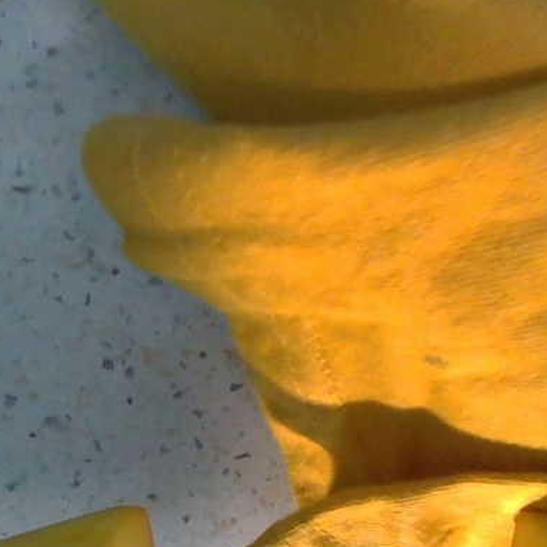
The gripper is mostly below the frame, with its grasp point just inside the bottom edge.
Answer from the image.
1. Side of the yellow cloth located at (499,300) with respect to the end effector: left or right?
Right.
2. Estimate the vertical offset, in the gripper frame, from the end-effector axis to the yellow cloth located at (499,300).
Up: 0.040 meters.
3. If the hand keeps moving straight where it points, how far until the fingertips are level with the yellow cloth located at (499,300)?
Approx. 0.008 meters.
